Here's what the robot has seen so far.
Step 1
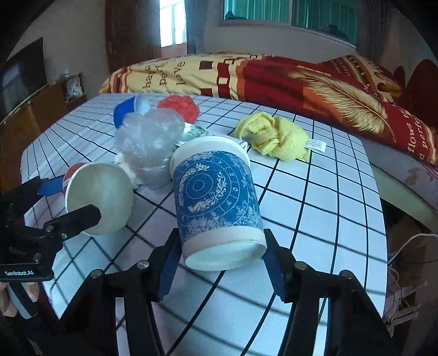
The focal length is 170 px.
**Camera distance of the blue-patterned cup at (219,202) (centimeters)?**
Approx. 9.8cm

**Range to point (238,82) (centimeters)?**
Approx. 39.3cm

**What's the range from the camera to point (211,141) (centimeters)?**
Approx. 12.5cm

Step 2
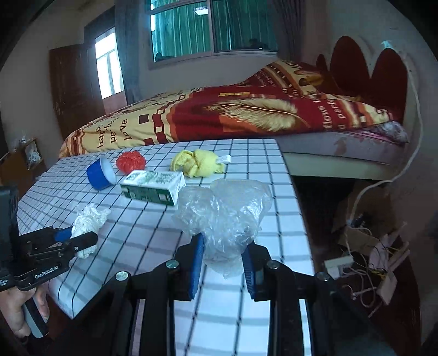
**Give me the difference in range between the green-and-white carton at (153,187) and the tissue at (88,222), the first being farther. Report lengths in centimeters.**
Approx. 10.2cm

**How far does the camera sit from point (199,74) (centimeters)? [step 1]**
Approx. 42.6cm

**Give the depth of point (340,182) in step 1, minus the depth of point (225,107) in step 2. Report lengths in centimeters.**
-33.8cm

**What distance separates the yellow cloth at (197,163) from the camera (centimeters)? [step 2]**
Approx. 32.3cm

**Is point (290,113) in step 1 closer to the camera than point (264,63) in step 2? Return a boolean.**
True

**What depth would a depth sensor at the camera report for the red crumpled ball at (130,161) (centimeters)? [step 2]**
Approx. 37.2cm

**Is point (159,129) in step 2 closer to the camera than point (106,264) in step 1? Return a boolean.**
False

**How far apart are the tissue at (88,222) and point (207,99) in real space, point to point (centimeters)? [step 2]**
Approx. 61.8cm

